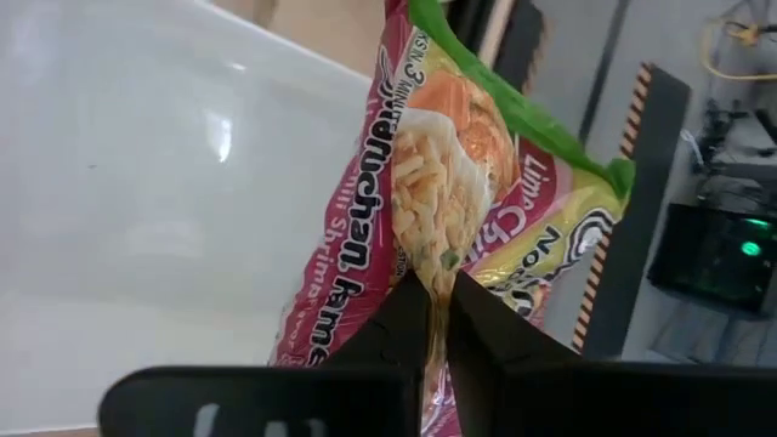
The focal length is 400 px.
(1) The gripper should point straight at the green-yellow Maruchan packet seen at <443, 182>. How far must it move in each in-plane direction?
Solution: The offset is 0.0 in to the right and 1.3 in up.
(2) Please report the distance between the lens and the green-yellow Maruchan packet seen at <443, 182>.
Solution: 3.6 in, roughly.
